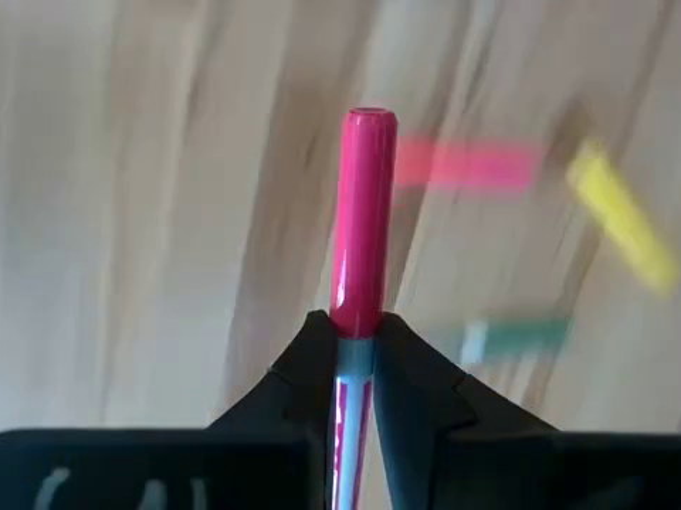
Pulled directly away from the camera, would the yellow marker at (596, 183) lead the way ahead of the pink marker at (369, 122)?
Answer: Yes.
Using a camera frame where z increases straight out from the lens, is the z value of the yellow marker at (596, 183) smaller than that of the pink marker at (369, 122)?
Answer: No.
For someone behind the camera facing the same way, is the yellow marker at (596, 183) on their left-hand side?
Answer: No.
Always grabbing the rightmost remaining item in view, which of the yellow marker at (596, 183) or the pink marker at (369, 122) gets picked second?
Answer: The pink marker.
